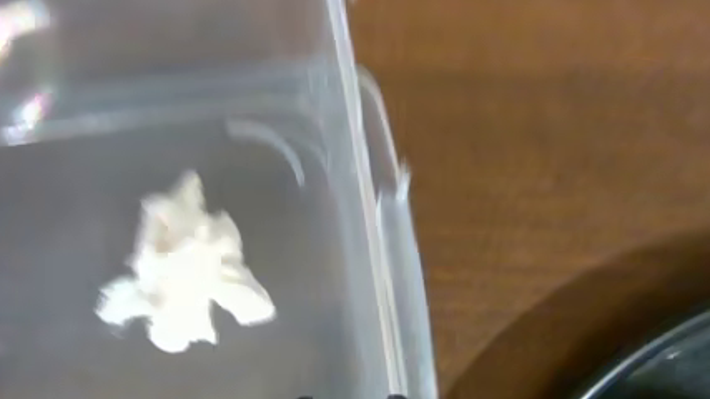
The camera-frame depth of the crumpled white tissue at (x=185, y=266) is 213mm.
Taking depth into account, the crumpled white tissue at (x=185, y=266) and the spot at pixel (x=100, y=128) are 73mm apart.
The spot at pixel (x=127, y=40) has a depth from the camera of 241mm.
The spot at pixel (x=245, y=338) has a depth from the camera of 213mm.
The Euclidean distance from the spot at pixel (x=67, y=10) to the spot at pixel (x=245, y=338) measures 164mm.
